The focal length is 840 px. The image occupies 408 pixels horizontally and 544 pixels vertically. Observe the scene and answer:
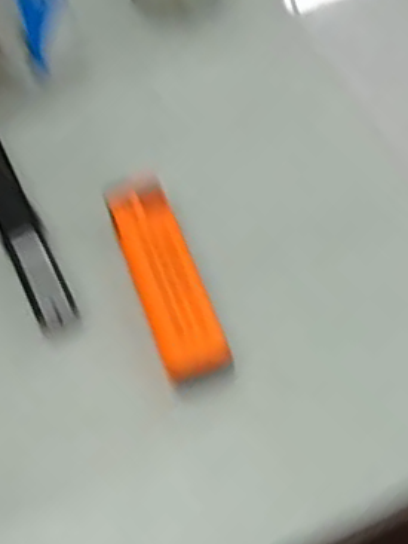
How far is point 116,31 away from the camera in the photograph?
39.3 centimetres

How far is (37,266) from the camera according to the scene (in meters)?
0.308

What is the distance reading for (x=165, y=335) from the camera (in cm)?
29.6

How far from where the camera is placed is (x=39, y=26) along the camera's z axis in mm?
348
